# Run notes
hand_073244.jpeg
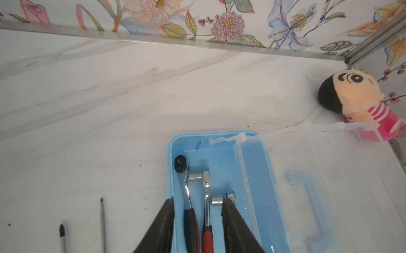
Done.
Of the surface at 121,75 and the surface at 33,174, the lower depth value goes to the surface at 33,174.
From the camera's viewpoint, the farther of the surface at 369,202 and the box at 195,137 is the surface at 369,202.
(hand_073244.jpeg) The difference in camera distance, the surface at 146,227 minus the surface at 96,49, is -0.092 m.
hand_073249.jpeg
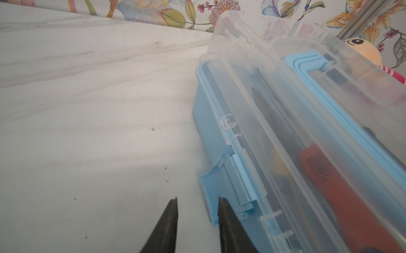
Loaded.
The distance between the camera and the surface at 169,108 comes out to 0.217 m.
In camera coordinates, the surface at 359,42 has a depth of 0.343 m.
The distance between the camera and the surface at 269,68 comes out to 0.109 m.
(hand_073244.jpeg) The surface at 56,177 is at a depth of 0.232 m.
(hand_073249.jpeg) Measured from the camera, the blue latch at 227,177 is 0.117 m away.
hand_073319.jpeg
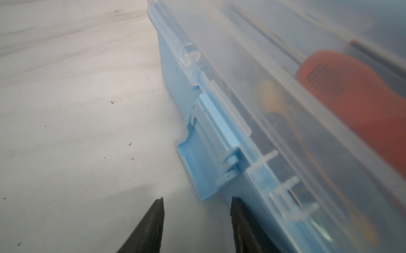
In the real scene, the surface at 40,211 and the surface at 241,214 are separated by 0.131 m, point to point.
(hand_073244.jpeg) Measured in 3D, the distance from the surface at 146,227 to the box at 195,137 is 0.154 m.
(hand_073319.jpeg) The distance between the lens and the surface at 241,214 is 0.079 m.
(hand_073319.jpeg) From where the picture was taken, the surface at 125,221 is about 0.104 m away.
